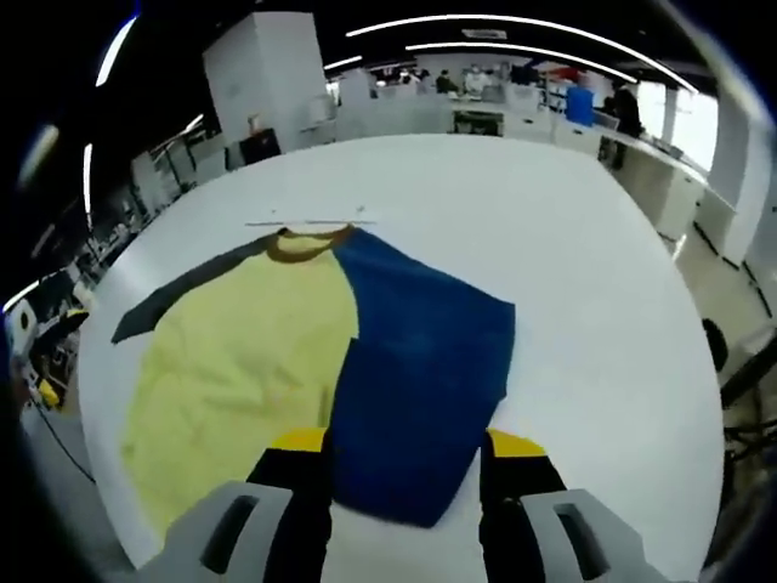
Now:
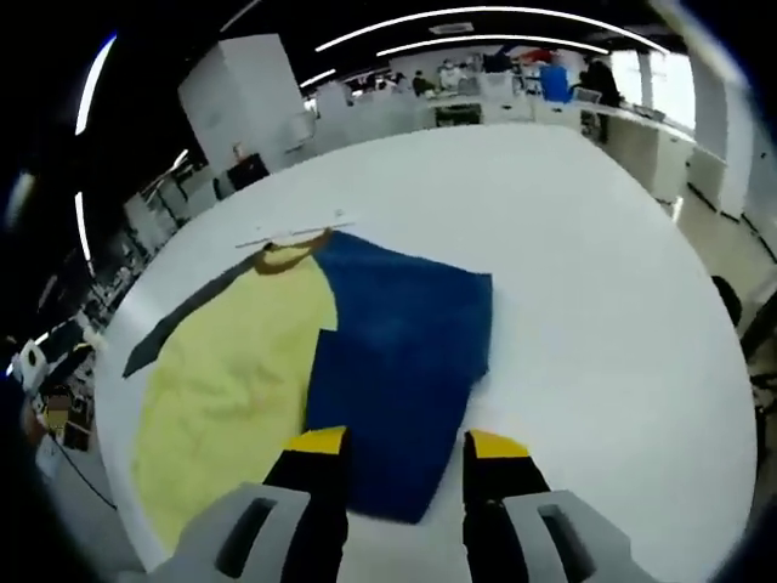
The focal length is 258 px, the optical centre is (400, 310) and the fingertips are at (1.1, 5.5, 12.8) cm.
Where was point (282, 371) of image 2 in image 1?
[299, 371]
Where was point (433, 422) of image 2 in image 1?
[453, 437]
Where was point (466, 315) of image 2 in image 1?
[490, 339]
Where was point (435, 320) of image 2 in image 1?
[459, 340]
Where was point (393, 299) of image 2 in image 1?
[418, 312]
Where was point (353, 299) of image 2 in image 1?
[375, 305]
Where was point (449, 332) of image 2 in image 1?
[473, 354]
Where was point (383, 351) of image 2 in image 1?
[406, 364]
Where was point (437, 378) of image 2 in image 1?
[462, 397]
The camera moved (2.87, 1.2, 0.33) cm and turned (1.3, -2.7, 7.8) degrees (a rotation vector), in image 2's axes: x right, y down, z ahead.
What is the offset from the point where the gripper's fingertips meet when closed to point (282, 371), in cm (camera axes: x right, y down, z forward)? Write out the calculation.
Match in image 1: (299, 371)
Lens distortion: too large to triangulate
Depth by eye: about 16.7 cm
Right of the camera: about -8.4 cm
Down from the camera: about 4.3 cm
Offset = (right, down, depth) - fingertips = (-8.4, 4.3, 16.7) - (1.1, 5.5, 12.8) = (-9.5, -1.2, 3.9) cm
Is that point where the fingertips would close? no
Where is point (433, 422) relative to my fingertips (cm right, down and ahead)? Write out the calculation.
Match in image 1: (453, 437)
Lens distortion: too large to triangulate
Depth by eye: about 12.6 cm
Right of the camera: about 1.7 cm
Down from the camera: about 5.8 cm
Offset = (right, down, depth) - fingertips = (1.7, 5.8, 12.6) - (1.1, 5.5, 12.8) = (0.6, 0.3, -0.2) cm
Is that point where the fingertips would close? yes
